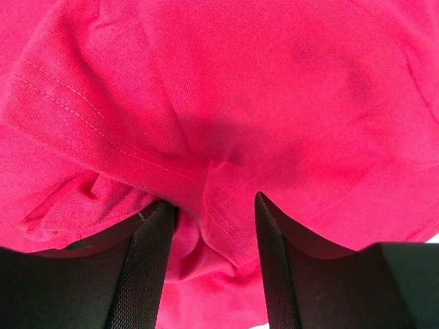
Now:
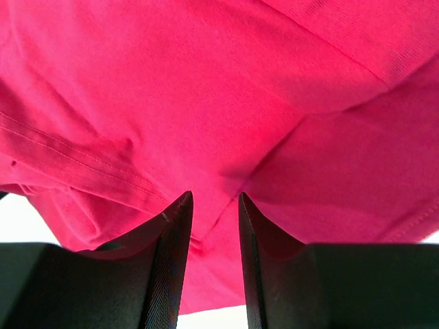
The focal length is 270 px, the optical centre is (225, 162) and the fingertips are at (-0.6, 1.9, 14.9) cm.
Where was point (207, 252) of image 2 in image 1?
[243, 279]
